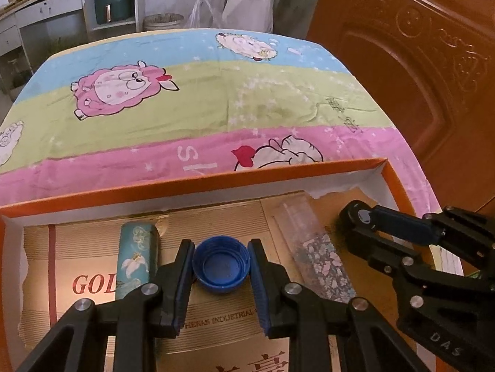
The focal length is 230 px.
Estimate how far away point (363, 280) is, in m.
0.125
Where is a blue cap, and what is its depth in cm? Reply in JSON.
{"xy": [221, 261], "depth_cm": 12.0}
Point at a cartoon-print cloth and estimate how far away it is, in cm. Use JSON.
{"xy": [168, 104], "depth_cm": 19.9}
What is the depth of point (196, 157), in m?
0.168
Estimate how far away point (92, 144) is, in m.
0.166
